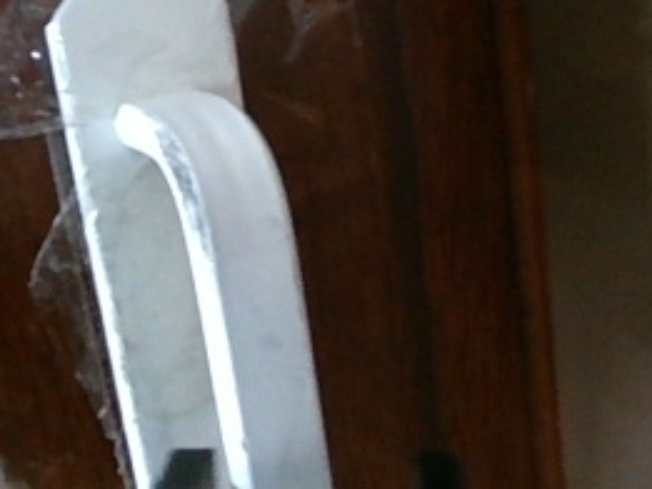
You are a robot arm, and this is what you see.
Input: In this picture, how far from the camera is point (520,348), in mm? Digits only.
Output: 354
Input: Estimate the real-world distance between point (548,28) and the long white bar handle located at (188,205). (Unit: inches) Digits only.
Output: 7.8
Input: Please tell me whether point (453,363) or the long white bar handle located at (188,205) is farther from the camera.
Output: point (453,363)
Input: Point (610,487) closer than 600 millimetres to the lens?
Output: Yes
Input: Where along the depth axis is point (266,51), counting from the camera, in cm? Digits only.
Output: 24.5
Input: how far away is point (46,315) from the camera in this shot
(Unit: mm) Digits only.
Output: 205
